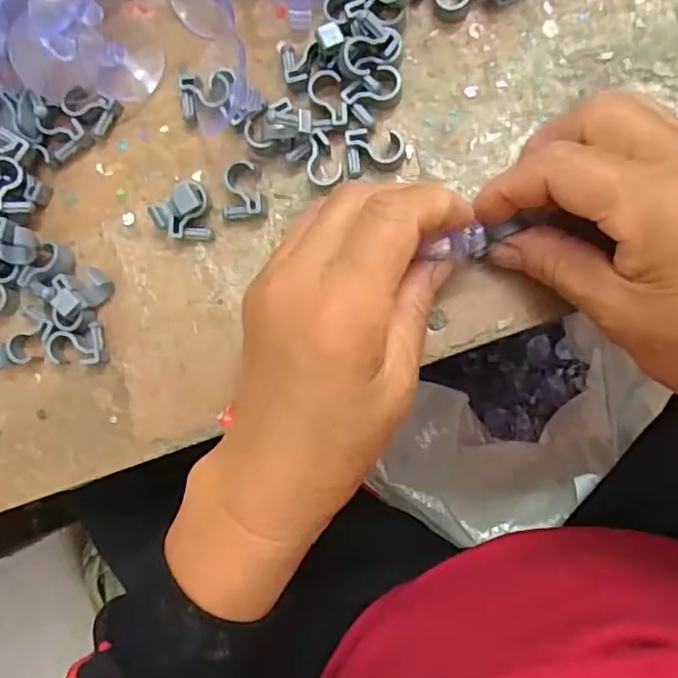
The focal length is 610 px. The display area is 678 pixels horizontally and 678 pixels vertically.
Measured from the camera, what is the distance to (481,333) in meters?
0.26

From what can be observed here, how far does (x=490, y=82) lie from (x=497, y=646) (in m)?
0.25

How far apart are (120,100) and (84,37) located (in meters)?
0.03

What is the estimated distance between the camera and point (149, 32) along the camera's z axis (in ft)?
0.93

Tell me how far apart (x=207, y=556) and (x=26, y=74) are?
225 millimetres

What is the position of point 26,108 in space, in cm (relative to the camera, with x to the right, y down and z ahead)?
(-14.2, -10.5, 27.9)

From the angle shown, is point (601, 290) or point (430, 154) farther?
point (430, 154)

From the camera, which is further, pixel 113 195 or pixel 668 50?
pixel 113 195

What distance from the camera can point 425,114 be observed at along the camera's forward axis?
0.27 meters

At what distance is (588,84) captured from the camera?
0.26 m

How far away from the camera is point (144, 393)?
27.8cm

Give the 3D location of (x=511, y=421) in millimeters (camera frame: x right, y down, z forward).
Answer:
(221, 106, 784)

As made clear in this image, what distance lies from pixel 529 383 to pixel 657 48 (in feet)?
1.89

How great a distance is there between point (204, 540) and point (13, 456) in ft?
0.41

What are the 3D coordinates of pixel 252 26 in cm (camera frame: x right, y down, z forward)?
(-3.9, -14.2, 27.9)

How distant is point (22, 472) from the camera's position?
0.931ft

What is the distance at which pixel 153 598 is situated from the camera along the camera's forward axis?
222mm

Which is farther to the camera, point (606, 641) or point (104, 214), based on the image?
point (104, 214)

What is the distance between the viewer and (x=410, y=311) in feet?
0.72

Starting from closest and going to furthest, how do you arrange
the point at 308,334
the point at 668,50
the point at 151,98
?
the point at 308,334 → the point at 668,50 → the point at 151,98

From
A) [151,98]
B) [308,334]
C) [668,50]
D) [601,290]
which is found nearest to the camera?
[308,334]

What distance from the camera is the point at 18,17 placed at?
0.27 metres

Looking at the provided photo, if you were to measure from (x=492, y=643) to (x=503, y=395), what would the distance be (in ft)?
1.79
